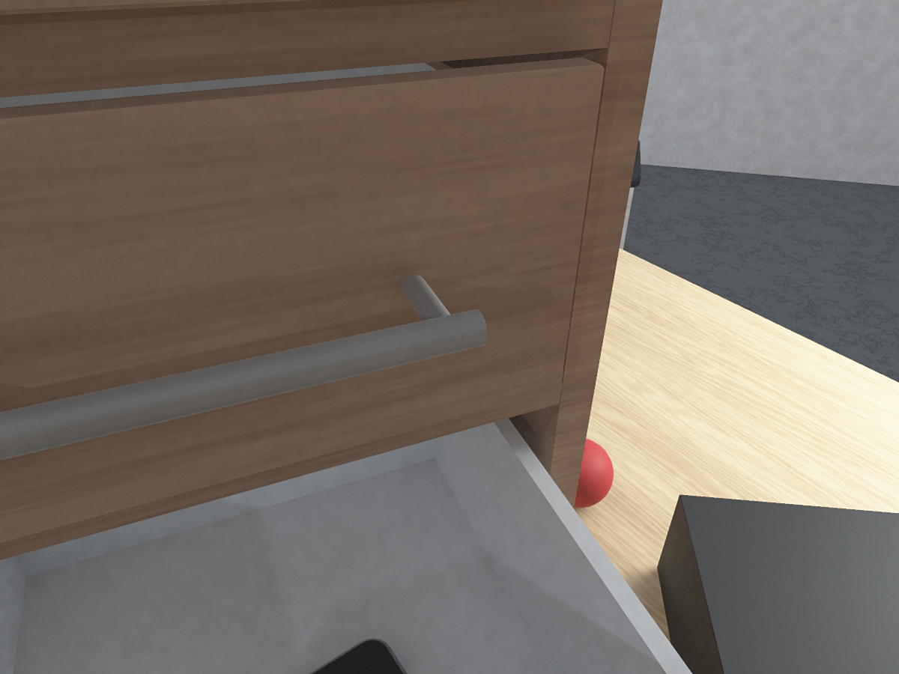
Is point <19, 229> further back in the scene than point <797, 577>? Answer yes or no. -> no
How far away from the viewer does point <595, 40> sit? I need it in centimetres. -> approx. 20.1 cm
how far away is point <748, 214> from point <797, 577>
I need it in centimetres. -> approx. 268.4 cm
How far is point <476, 170> from me, looking through this camera? I need it in centimetres. -> approx. 19.6 cm
How far away from the viewer does point <855, 519> sit? I need it in centimetres. -> approx. 48.9 cm
